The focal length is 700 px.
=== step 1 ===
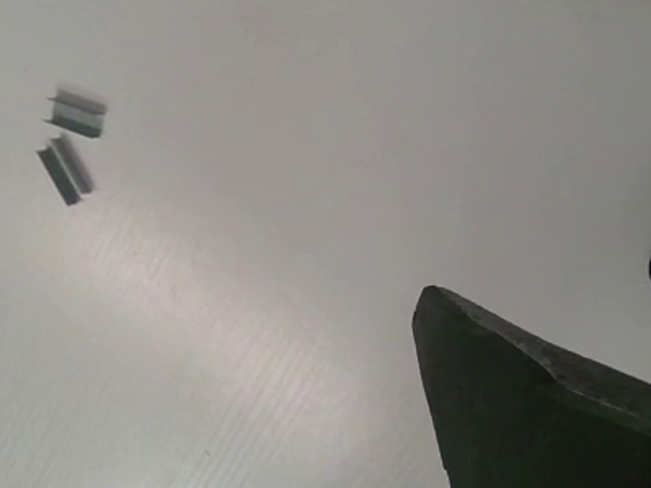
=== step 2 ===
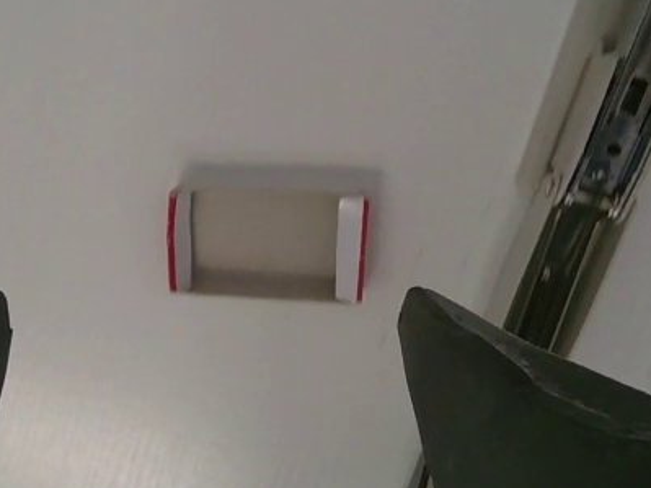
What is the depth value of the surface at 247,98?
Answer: Approximately 0.240 meters.
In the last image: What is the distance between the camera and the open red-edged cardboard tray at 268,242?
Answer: Approximately 0.250 meters.
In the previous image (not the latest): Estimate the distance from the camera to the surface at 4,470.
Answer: Approximately 0.421 meters.
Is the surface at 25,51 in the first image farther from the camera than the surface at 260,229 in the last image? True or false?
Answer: True.
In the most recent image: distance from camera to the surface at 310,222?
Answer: Approximately 0.249 meters.
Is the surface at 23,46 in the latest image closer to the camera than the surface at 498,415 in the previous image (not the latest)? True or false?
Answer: False.
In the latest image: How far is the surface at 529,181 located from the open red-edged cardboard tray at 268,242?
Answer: Approximately 0.090 meters.
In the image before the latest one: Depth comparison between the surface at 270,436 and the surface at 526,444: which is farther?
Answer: The surface at 270,436.
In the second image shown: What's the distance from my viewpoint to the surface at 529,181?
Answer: Approximately 0.246 meters.
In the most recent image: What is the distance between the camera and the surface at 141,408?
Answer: Approximately 0.268 meters.
